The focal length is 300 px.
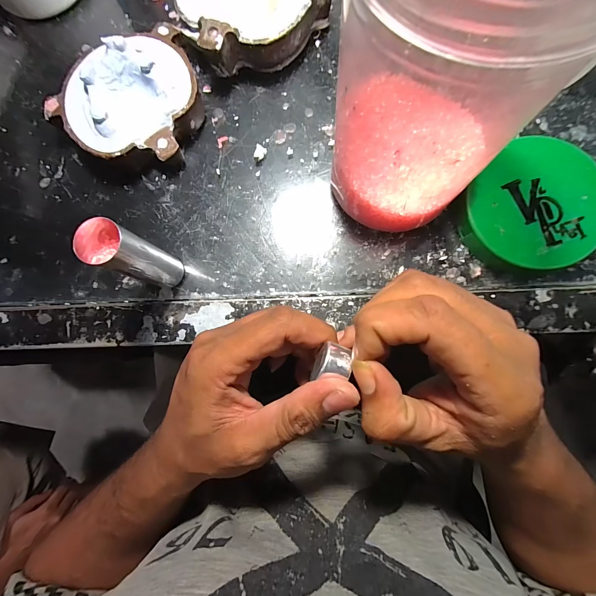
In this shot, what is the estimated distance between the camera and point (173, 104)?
212 millimetres

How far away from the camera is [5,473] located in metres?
0.55

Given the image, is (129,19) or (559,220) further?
(129,19)

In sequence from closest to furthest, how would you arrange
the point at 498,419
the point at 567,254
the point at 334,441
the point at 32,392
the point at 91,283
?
the point at 498,419, the point at 567,254, the point at 91,283, the point at 334,441, the point at 32,392

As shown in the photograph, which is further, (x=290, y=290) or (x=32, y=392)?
(x=32, y=392)

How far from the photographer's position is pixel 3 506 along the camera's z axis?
0.54 meters

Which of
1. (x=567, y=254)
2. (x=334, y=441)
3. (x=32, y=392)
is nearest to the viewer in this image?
(x=567, y=254)

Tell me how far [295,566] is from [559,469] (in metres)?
0.17

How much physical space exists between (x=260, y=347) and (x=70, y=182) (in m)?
0.22

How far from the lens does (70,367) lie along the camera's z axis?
100.5cm

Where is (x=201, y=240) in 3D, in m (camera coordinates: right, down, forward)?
(-0.074, -0.044, 0.227)

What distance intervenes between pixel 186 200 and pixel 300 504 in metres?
0.25

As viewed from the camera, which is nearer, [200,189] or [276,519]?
[276,519]

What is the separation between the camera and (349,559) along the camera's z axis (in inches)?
7.05

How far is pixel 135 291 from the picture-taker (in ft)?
0.74

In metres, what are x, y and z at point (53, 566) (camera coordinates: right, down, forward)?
(-0.191, 0.209, 0.231)

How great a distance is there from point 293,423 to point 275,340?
39 mm

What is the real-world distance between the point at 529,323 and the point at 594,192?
9.7 cm

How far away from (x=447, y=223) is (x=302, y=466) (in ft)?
0.74

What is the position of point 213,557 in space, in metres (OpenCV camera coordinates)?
(-0.048, 0.148, 0.168)

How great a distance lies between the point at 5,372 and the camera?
1.09 m

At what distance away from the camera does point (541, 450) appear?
173 millimetres

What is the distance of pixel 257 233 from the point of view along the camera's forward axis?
0.742 feet
